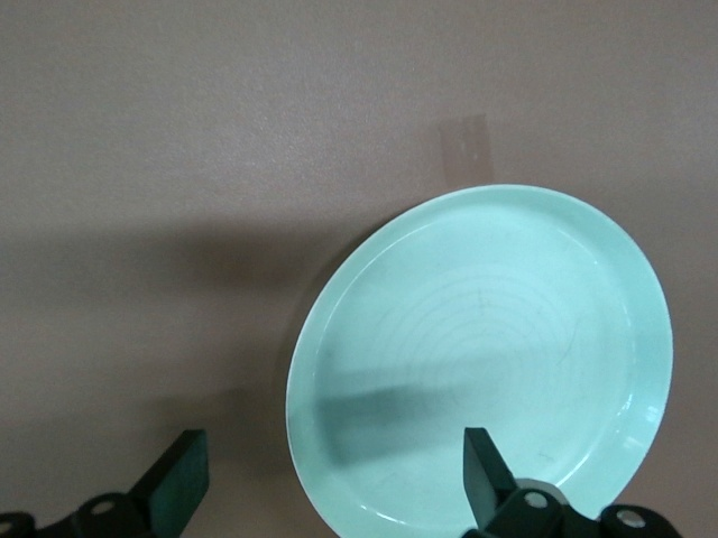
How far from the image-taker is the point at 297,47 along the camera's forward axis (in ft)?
0.54

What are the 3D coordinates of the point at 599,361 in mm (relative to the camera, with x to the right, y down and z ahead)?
(120, 45, 219)

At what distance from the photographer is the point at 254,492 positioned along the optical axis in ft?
0.65

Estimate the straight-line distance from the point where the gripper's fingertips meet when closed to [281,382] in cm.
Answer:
4.0

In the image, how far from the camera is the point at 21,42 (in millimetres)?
148

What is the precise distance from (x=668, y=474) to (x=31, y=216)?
339 mm

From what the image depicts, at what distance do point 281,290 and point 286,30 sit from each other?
10.1 centimetres

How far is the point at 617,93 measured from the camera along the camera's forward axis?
0.20 metres

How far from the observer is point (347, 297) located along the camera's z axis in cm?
18.6

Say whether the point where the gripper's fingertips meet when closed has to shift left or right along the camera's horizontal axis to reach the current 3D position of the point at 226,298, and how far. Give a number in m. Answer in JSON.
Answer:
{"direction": "left", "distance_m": 0.046}

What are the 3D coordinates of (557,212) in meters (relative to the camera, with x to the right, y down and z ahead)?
(0.086, -0.027, 0.192)

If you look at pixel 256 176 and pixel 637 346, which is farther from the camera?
pixel 637 346

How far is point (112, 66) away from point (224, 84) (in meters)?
0.04

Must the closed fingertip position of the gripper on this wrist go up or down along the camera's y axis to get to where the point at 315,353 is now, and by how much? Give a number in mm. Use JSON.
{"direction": "up", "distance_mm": 28}

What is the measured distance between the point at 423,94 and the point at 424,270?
7.4cm

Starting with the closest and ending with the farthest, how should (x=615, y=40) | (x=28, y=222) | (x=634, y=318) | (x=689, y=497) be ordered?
(x=28, y=222)
(x=615, y=40)
(x=634, y=318)
(x=689, y=497)

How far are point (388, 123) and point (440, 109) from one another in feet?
0.08

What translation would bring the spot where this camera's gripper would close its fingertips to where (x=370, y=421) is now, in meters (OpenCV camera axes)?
(0.014, 0.006, 0.036)

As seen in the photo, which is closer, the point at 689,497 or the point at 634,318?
the point at 634,318

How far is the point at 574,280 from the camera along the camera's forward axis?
0.21 meters

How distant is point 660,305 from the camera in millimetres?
209

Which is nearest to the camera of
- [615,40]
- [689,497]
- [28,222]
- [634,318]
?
[28,222]

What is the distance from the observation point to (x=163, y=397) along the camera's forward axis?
0.18 m

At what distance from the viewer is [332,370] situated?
191mm

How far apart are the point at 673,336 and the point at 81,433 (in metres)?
0.29

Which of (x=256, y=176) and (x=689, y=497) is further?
(x=689, y=497)

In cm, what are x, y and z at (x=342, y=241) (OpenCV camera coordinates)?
(-0.8, -1.4, 18.4)
